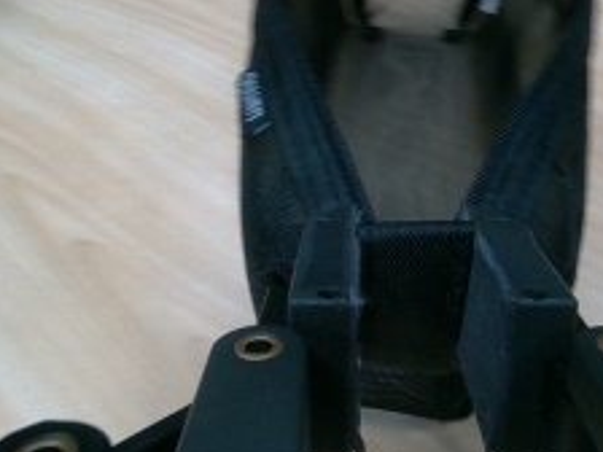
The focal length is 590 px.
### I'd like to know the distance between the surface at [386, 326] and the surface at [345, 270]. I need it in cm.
My estimate is 2.2 cm.

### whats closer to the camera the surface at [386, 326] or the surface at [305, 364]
Going with the surface at [305, 364].

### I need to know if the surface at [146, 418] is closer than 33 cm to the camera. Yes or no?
Yes

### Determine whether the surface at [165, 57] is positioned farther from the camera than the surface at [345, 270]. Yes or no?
Yes

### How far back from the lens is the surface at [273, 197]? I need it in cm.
Close to 11.7 cm.

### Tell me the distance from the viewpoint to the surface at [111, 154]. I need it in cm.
Somewhere near 23.7 cm.

